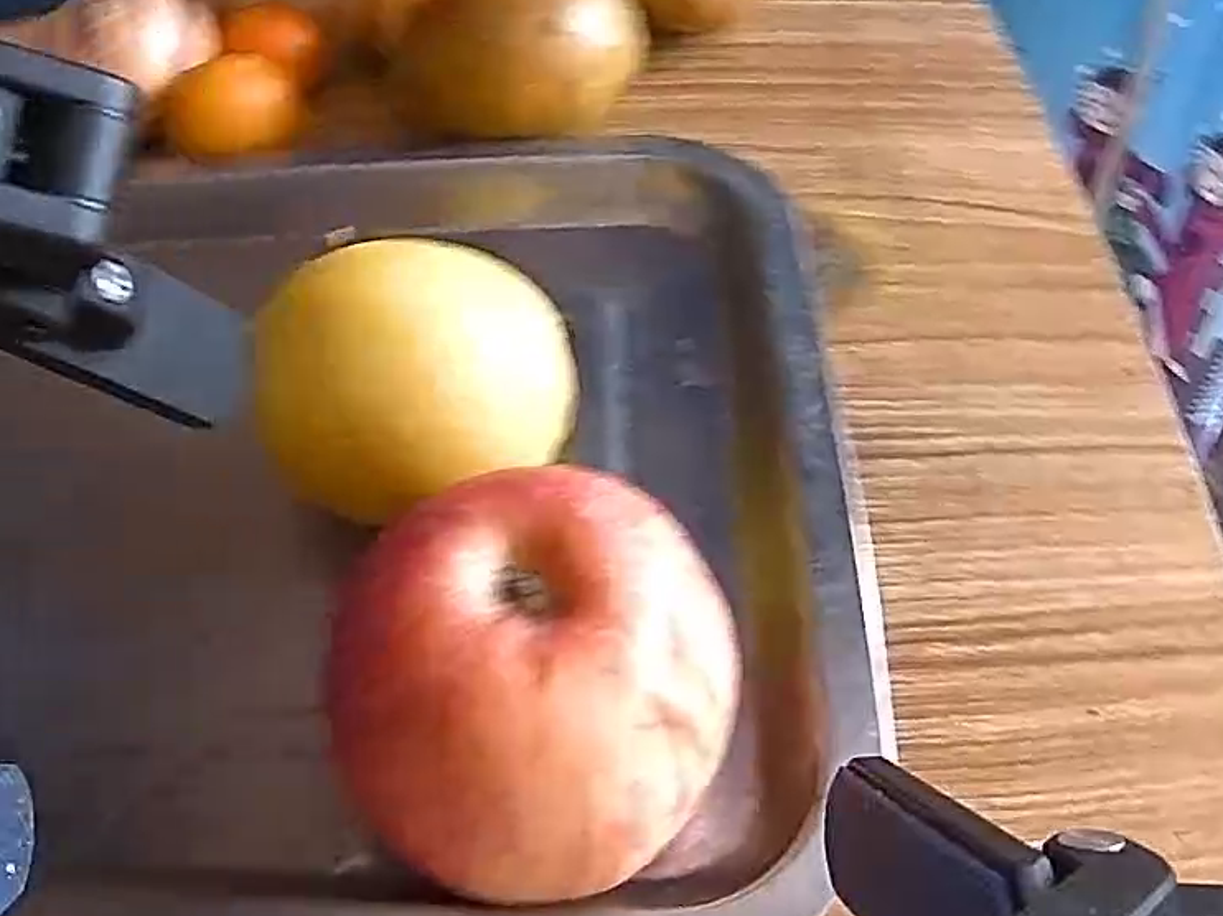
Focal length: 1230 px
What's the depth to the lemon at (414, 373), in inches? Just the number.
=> 8.5
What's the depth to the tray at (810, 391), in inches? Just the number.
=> 9.4
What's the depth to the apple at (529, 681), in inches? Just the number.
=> 6.4
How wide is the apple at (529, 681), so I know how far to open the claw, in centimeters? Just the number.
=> 6.2
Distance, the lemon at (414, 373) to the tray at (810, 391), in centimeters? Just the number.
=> 8.2
